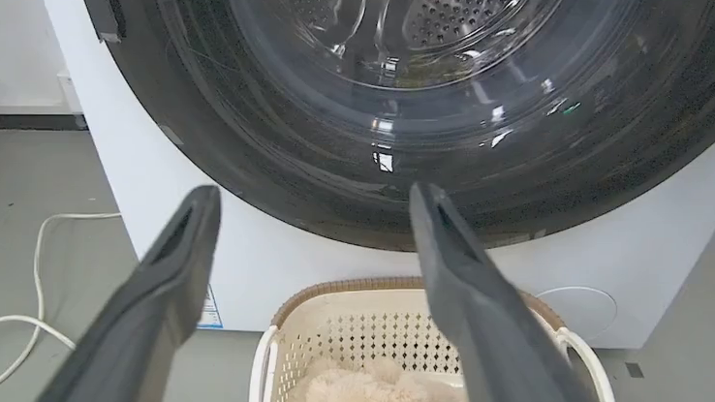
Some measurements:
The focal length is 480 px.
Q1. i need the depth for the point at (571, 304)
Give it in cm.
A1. 55.3

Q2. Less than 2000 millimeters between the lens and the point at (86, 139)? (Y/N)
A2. Y.

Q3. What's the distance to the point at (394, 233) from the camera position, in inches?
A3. 17.0

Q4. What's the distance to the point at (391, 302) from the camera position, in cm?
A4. 53.7

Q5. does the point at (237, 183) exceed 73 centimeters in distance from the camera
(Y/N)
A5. N.

